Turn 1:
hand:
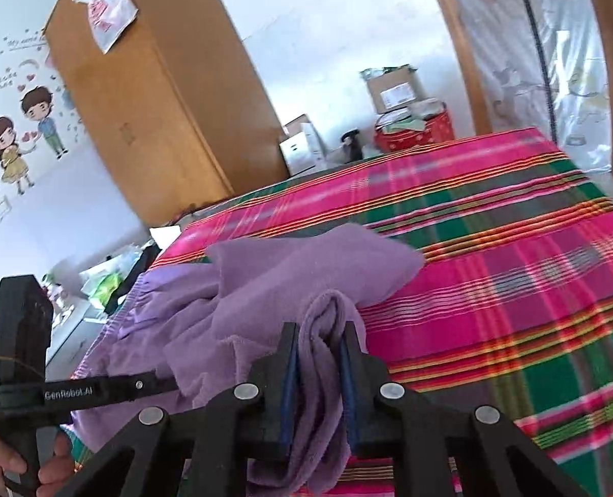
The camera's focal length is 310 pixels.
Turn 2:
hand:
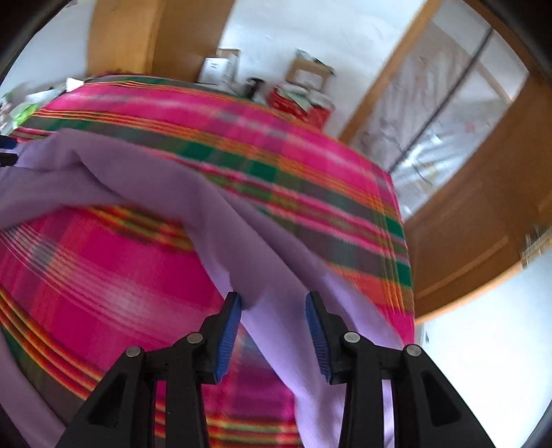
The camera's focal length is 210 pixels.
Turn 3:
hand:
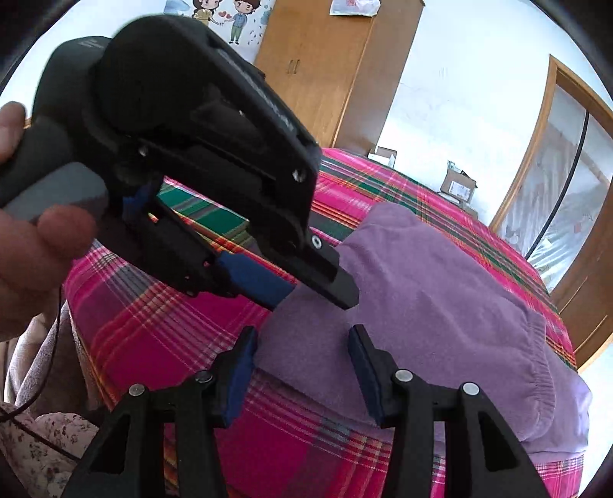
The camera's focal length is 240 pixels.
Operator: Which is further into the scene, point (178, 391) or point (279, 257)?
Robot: Point (279, 257)
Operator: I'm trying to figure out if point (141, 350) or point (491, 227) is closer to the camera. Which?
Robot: Point (141, 350)
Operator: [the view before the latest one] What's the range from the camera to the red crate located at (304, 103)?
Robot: 80.5 centimeters
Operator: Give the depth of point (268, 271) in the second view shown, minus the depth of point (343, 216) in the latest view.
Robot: -15.3 centimeters
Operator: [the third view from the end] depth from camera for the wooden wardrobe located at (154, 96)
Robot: 104.4 centimeters
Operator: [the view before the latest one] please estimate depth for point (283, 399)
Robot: 11.5 centimeters
